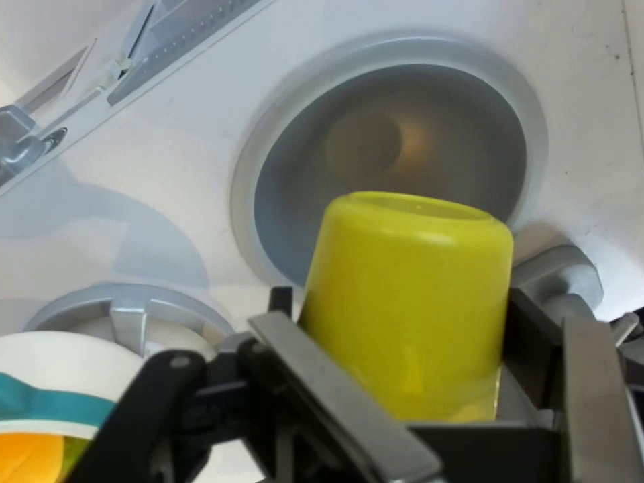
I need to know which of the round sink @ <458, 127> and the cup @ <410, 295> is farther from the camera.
the round sink

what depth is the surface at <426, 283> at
approximately 11.9 centimeters

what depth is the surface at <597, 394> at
approximately 9.8 centimeters

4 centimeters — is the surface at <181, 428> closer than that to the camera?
no

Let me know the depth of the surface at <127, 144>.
approximately 21.1 centimeters

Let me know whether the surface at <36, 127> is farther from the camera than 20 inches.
no

